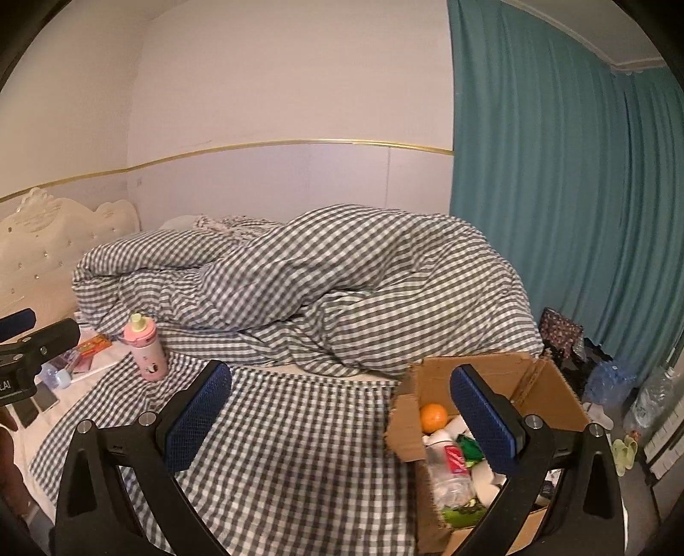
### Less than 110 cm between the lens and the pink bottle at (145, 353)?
yes

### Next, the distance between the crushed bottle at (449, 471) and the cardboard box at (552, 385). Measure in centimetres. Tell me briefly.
About 23.9 cm, straight-line.

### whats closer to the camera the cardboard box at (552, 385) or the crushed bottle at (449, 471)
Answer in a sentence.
That's the crushed bottle.

